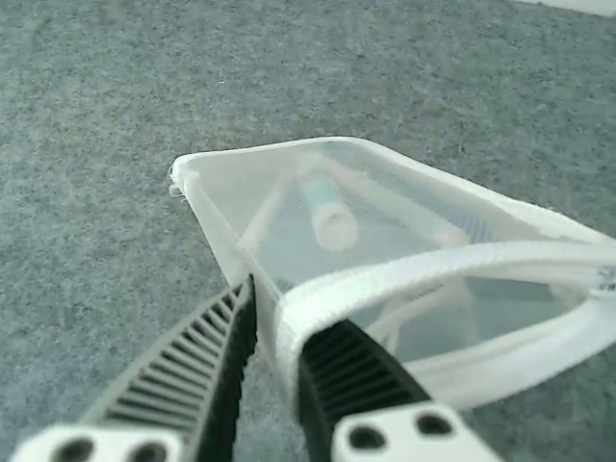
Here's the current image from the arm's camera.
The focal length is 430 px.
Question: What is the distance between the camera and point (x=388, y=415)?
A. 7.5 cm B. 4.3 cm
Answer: A.

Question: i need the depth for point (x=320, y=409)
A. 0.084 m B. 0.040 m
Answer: A.

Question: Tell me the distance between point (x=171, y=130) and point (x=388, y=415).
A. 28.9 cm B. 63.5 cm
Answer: A.

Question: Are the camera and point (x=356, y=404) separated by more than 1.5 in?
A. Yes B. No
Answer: A.

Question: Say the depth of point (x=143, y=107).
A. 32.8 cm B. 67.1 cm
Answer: A.

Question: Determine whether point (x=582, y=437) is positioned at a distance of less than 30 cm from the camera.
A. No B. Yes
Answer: B.

